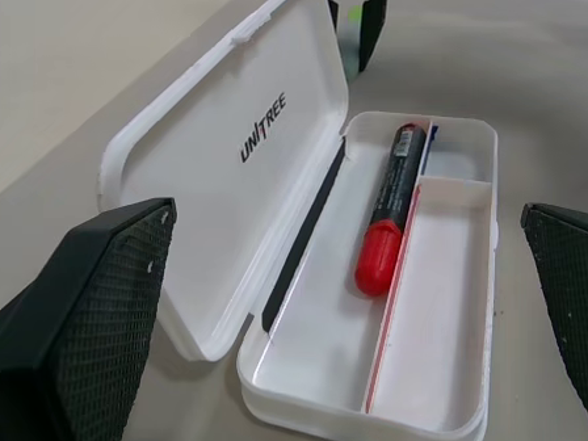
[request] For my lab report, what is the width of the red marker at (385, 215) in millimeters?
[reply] 15 mm
